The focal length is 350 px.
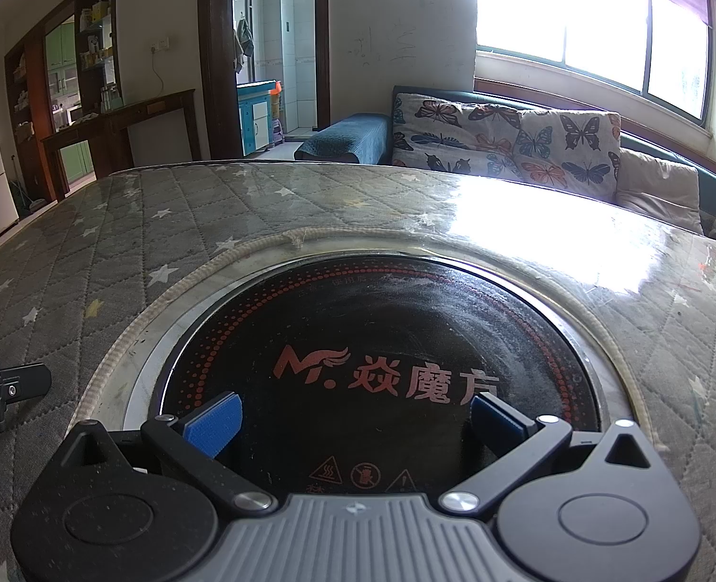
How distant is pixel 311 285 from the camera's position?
23.3 centimetres

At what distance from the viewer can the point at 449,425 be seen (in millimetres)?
150

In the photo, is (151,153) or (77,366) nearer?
(77,366)

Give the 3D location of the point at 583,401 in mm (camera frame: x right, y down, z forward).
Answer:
(121, 58, 155)

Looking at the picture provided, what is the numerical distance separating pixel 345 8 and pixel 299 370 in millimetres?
2004

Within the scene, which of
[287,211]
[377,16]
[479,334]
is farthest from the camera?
[377,16]

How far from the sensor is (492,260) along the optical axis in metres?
0.26

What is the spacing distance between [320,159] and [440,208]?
0.87 metres

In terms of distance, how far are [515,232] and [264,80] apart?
4176mm

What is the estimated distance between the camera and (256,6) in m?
2.90

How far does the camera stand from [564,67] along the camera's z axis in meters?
1.82

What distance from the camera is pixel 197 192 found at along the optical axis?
38.3 centimetres

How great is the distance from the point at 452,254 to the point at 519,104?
5.376 ft

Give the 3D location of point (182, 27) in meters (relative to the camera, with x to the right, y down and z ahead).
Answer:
(-1.134, -1.721, 1.607)

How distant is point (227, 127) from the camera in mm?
2125

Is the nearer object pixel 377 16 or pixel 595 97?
pixel 377 16

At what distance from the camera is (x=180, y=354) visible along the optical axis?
17.9cm

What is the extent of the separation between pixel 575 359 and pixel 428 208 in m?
0.21

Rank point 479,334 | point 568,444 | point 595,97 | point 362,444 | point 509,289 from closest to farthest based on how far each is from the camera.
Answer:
point 568,444
point 362,444
point 479,334
point 509,289
point 595,97

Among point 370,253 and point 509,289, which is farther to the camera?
point 370,253

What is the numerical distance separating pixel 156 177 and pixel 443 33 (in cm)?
169.2

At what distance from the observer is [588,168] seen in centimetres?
135.5

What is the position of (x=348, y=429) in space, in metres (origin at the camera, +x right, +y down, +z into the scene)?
(-0.004, 0.061, 0.148)
